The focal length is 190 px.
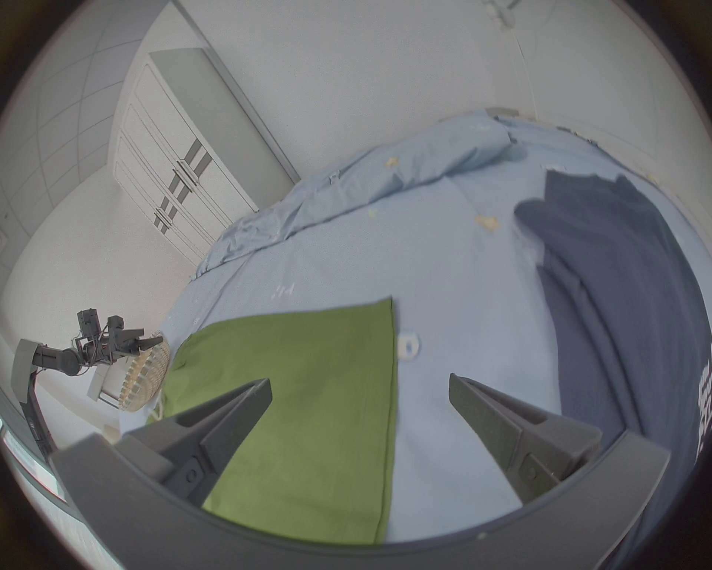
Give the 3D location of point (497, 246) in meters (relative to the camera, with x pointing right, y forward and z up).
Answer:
(0.159, 0.182, 0.043)

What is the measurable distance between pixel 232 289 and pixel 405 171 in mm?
519

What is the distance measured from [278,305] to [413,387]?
24.5 cm

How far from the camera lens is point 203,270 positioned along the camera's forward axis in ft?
2.935

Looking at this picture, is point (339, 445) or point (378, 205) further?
point (378, 205)

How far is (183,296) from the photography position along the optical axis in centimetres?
89.3

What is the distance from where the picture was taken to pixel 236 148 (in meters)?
0.993

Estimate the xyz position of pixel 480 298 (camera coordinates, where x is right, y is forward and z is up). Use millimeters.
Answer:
(115, 157, -12)

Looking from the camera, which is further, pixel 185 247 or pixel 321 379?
pixel 185 247

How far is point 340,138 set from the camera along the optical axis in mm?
1158

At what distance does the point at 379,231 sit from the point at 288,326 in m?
0.207

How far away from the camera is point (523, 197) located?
20.6 cm

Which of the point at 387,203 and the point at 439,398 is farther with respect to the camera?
the point at 387,203

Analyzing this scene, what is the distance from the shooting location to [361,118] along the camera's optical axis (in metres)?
1.023

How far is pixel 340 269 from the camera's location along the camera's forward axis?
0.955 ft

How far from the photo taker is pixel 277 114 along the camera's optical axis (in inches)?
41.70

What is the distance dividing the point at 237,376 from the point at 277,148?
1.654 m

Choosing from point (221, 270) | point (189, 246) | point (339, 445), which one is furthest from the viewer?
point (189, 246)

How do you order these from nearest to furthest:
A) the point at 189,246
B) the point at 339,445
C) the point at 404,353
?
1. the point at 339,445
2. the point at 404,353
3. the point at 189,246

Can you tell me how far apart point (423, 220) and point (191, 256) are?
2.462 m

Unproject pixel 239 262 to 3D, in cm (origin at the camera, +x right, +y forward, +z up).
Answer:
(-41.4, 62.0, 8.3)

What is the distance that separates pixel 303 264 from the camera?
0.360 meters

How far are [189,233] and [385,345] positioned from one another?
215.3 centimetres
